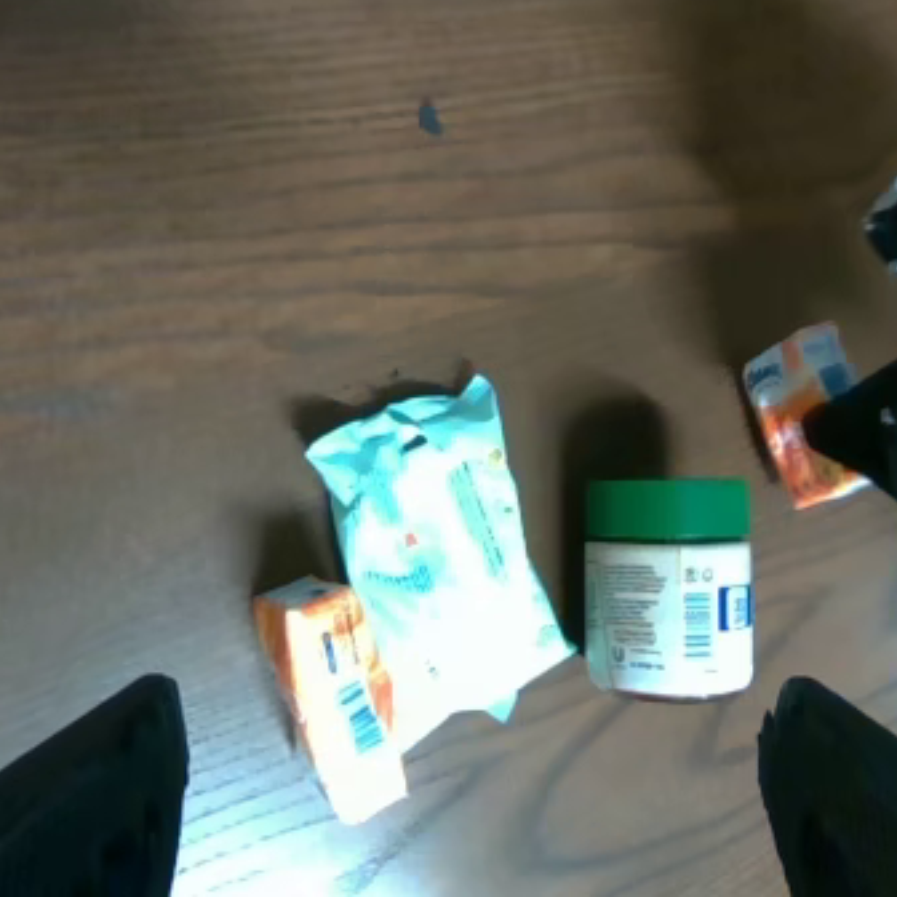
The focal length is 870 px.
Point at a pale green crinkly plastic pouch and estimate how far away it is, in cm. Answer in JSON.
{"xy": [412, 465], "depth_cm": 32.7}
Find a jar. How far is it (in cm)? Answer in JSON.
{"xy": [666, 524], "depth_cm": 33.0}
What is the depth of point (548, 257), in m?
0.38
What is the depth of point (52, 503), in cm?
29.7
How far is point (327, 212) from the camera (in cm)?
34.4
